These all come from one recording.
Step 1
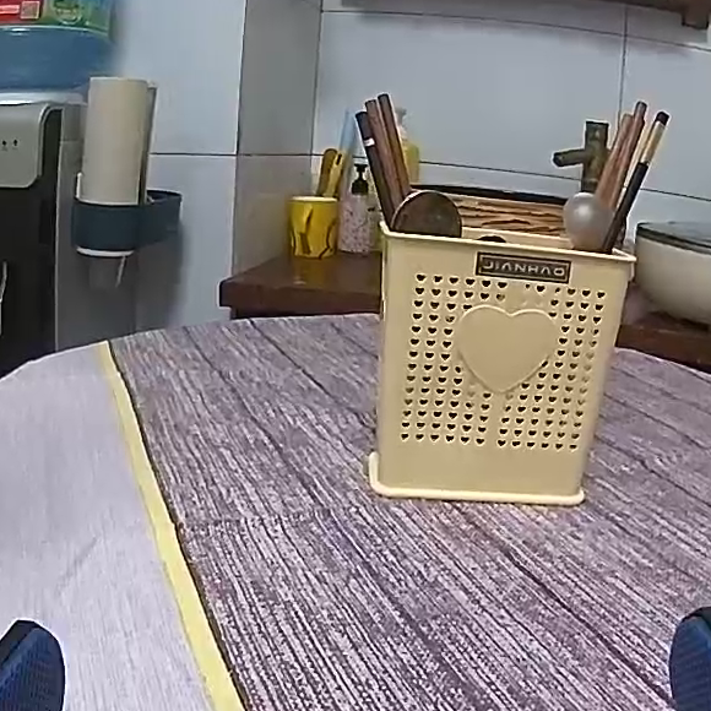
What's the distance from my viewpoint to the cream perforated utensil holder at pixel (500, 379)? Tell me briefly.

That's 0.418 m.

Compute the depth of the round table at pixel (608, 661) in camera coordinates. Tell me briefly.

Its depth is about 0.302 m.

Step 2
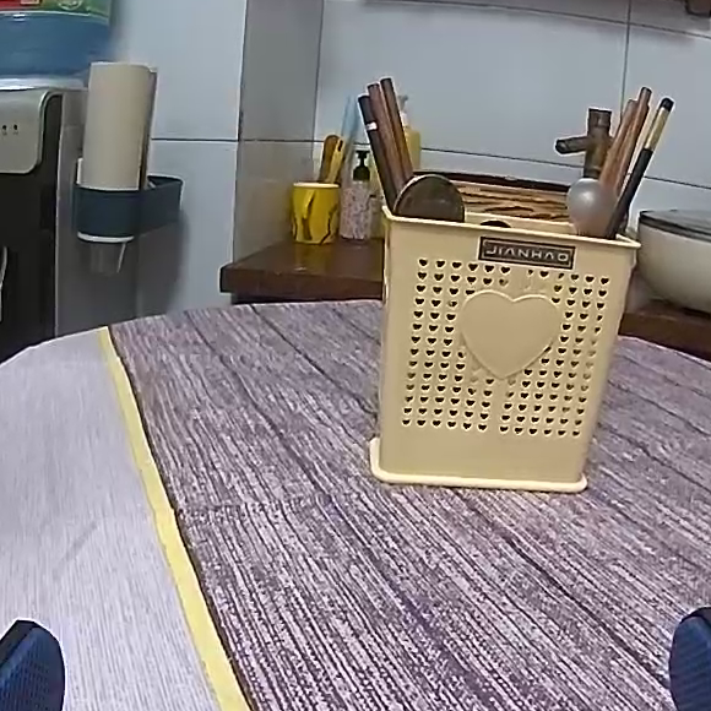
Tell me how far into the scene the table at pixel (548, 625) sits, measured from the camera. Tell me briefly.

Depth: 0.316 m.

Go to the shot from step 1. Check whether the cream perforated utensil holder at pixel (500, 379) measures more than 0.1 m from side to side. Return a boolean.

True

